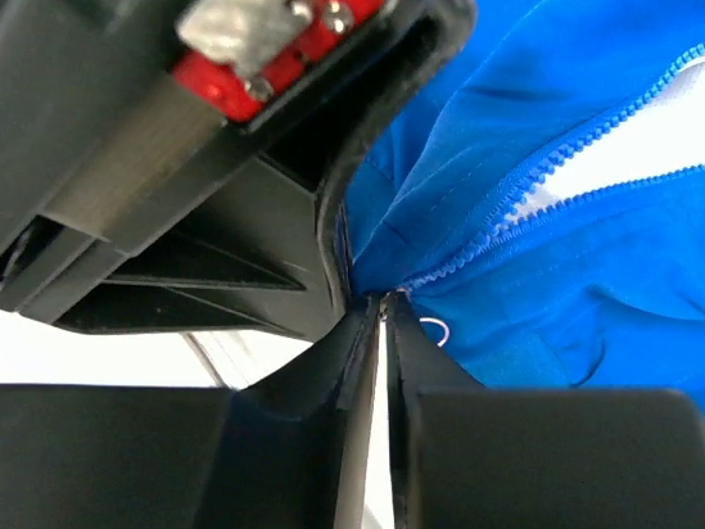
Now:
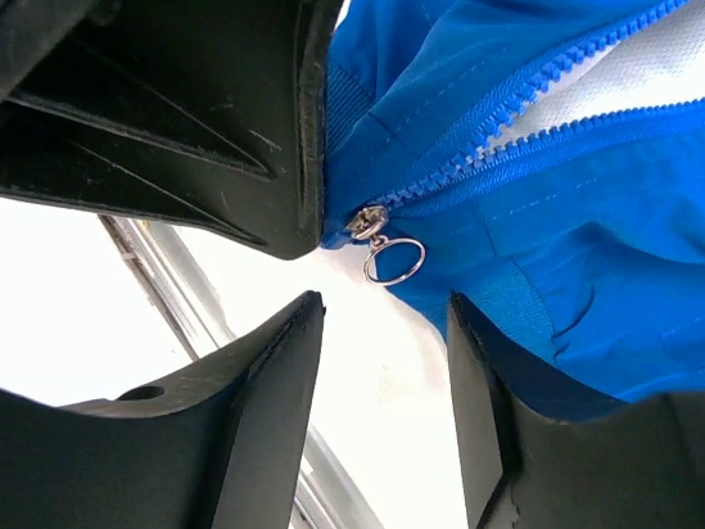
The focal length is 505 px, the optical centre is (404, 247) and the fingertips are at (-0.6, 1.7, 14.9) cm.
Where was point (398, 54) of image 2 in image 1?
[412, 139]
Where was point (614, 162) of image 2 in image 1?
[606, 232]
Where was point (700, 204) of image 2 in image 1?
[689, 268]
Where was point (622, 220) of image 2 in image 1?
[620, 282]
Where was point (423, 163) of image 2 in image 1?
[433, 258]
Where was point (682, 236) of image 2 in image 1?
[678, 295]
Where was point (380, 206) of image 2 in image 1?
[402, 288]
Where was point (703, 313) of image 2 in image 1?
out of view
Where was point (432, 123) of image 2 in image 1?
[438, 227]
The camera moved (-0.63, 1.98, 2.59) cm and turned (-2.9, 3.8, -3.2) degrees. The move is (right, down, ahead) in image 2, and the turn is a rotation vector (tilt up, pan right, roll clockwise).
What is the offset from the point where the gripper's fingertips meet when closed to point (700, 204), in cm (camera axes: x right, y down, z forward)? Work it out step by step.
Same point in image 1: (689, 268)
Lens distortion: small
With the camera's turn undone = (689, 268) rotated by (2.9, -3.8, 3.2) degrees = (645, 257)
Shift in x = 645 − 700 = -55 px
Pixels from centre = 645 − 404 = 241 px
Depth = (focal length × move right − pixels from centre × move ahead) / shift = (505 × (-0.63) − 241 × 2.59) / (-55) = (-318.15 − 624.19) / (-55) = -942.34 / (-55) = 17.1 cm
Right of the camera = (x − centre x) × depth / focal length = (700 − 404) × 17.1 / 505 = 10.0 cm
Down from the camera = (y − centre y) × depth / focal length = (204 − 247) × 17.1 / 505 = -1.5 cm
Offset = (right, down, depth) − fingertips = (10.0, -1.5, 17.1) − (-0.6, 1.7, 14.9) = (10.6, -3.2, 2.2) cm
Would the fingertips close on that exact spot? no
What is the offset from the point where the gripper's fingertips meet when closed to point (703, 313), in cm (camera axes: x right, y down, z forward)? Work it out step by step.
Same point in image 1: out of view, so can't triangulate
Depth by eye ≈ 20.5 cm
Right of the camera ≈ 12.3 cm
Down from the camera ≈ 2.7 cm
Offset = (right, down, depth) − fingertips = (12.3, 2.7, 20.5) − (-0.6, 1.7, 14.9) = (12.9, 1.0, 5.6) cm
Would the fingertips close on that exact spot? no
